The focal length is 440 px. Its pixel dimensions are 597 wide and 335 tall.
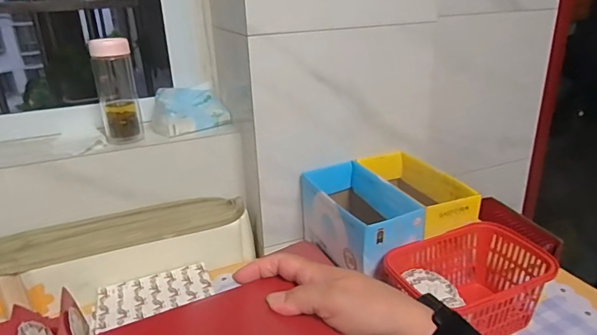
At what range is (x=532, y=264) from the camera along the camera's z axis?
0.658m

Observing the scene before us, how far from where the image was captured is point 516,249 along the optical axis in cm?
67.6

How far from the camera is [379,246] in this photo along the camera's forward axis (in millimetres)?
647

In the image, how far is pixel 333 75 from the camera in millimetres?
793

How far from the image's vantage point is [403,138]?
0.891 m

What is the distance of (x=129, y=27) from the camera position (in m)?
1.141

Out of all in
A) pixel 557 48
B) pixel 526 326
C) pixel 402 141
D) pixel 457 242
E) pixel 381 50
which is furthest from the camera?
pixel 557 48

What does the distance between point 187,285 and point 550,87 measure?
39.99 inches

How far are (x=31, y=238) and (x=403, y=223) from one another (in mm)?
602

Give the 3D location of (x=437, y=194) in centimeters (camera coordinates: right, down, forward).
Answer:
(25.6, 4.9, 79.9)

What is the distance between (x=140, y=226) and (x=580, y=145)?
4.735 feet

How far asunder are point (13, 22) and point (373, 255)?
0.960m

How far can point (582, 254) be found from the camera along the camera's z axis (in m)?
1.755

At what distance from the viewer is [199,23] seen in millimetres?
881

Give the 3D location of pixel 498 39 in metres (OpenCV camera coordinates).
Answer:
(0.510, -0.326, 1.100)

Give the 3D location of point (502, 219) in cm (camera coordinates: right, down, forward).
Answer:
(51.3, 13.2, 109.5)

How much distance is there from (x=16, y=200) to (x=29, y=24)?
0.464m

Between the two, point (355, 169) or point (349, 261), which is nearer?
point (349, 261)

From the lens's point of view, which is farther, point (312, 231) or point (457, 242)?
point (312, 231)

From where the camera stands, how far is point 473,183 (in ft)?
4.046

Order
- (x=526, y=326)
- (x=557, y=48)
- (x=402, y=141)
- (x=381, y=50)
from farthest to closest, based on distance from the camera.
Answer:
(x=557, y=48)
(x=402, y=141)
(x=381, y=50)
(x=526, y=326)

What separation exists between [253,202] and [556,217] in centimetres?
140.8

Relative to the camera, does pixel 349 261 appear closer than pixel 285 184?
Yes
